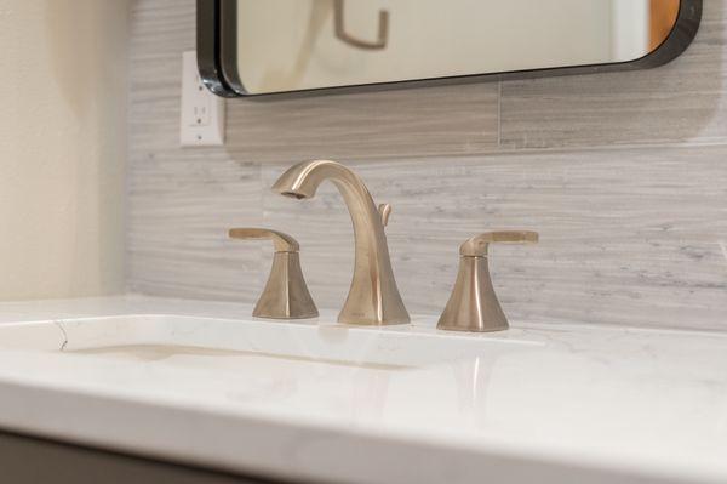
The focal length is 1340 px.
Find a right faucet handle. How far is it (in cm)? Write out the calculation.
Position in the image: (479, 285)
Edges: (462, 330), (498, 232)
Span in the image = √((498 − 462)² + (330 − 232)²) = 104 px
Real span ≈ 9.9 cm
Depth = focal length × real span / span in the image = 1340 × 9.9 / 104 = 127.6 cm
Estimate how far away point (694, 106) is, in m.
1.281
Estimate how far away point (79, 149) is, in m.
1.569
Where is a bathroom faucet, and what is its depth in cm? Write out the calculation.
Position in the image: (368, 242)
Edges: (318, 160), (393, 323)
Span in the image = √((393 − 318)² + (323 − 160)²) = 179 px
Real span ≈ 17.4 cm
Depth = focal length × real span / span in the image = 1340 × 17.4 / 179 = 130.3 cm
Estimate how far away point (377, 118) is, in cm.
143.7
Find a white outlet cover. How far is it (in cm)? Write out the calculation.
Position in the image: (199, 108)
Edges: (188, 51), (206, 146)
Span in the image = √((206 − 188)² + (146 − 51)²) = 97 px
Real span ≈ 11.2 cm
Depth = focal length × real span / span in the image = 1340 × 11.2 / 97 = 154.7 cm
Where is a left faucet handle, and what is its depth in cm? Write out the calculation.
Position in the image: (281, 278)
Edges: (263, 228), (296, 318)
Span in the image = √((296 − 263)² + (318 − 228)²) = 96 px
Real span ≈ 9.6 cm
Depth = focal length × real span / span in the image = 1340 × 9.6 / 96 = 134.0 cm
